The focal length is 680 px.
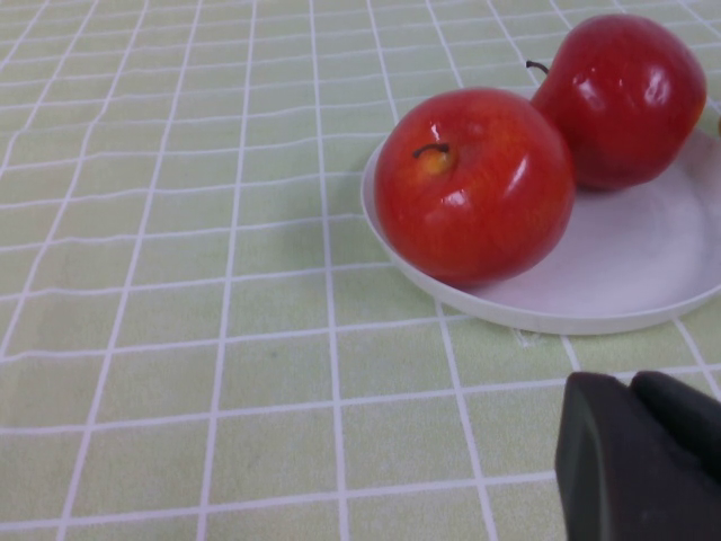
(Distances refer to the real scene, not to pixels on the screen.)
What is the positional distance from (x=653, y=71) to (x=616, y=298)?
10.0cm

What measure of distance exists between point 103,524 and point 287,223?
175 millimetres

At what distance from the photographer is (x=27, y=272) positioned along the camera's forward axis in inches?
13.66

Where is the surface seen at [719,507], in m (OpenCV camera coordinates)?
(0.038, 0.024, 0.071)

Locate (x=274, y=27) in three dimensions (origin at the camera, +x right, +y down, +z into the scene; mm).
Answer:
(-67, -206, 558)

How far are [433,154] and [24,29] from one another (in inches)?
18.84

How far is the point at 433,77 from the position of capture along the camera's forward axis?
1.553 ft

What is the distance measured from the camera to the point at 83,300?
0.329 metres

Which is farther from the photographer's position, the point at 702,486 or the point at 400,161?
the point at 400,161

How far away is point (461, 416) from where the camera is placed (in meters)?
0.262

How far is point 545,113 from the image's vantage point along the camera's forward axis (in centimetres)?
33.0

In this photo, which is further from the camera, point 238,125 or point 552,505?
point 238,125

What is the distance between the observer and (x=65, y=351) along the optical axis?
1.001ft

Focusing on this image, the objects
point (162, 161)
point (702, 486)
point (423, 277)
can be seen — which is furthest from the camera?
point (162, 161)

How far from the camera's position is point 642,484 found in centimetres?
7.7

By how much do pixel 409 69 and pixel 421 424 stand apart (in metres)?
0.304

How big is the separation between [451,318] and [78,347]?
0.166m

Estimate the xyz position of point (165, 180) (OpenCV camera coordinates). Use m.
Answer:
(-0.112, -0.058, 0.401)

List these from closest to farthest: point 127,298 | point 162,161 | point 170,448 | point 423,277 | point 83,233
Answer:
point 170,448 → point 423,277 → point 127,298 → point 83,233 → point 162,161

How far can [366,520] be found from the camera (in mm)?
234

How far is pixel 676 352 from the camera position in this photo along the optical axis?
0.277 metres

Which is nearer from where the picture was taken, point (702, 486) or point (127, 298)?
point (702, 486)
